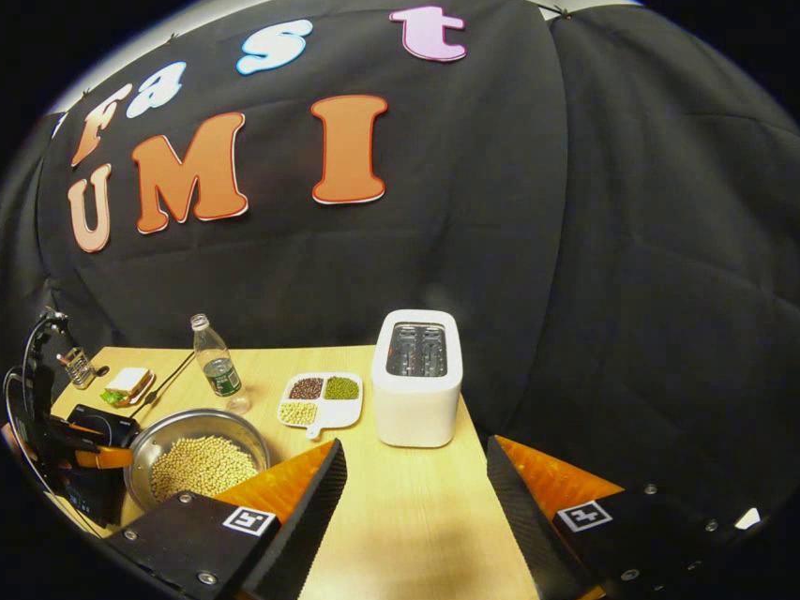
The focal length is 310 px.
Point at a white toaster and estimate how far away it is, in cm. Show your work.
Pixel: (425, 425)
Endpoints: (371, 378), (461, 378)
Apparent size = 461 − 371 = 90 px
True size ≈ 11.2 cm
Depth = focal length × true size / apparent size = 310 × 11.2 / 90 = 38.6 cm
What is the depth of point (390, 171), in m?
0.593
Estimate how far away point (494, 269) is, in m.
0.780
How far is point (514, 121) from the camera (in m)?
0.541
